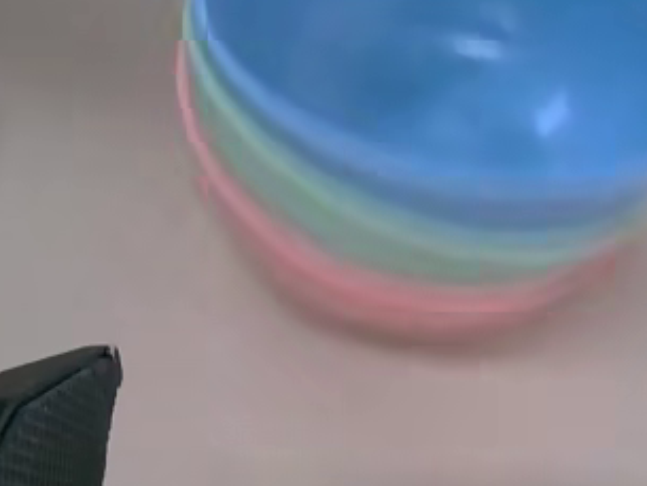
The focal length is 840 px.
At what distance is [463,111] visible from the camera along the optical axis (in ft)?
0.90

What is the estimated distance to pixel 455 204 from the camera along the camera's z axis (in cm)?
19.0

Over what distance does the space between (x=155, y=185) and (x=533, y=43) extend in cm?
12.9

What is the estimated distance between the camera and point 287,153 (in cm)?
19.3

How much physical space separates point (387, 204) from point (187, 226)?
0.267ft

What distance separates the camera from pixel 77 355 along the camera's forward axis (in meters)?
0.10

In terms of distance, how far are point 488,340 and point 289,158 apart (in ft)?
0.30

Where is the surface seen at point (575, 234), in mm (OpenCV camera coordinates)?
(65, -2, 215)

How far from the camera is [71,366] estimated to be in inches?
3.57

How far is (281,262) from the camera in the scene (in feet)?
0.74

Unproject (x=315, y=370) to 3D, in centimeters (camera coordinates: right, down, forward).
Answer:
(-0.2, 3.6, 23.3)

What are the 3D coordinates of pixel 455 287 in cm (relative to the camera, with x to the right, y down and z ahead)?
(3.3, 1.1, 21.2)

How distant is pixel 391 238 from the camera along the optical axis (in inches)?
7.83

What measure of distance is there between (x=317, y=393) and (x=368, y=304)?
1.12 inches

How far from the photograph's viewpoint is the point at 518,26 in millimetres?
273

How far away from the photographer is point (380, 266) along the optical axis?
0.680 feet

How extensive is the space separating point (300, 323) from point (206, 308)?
27 mm
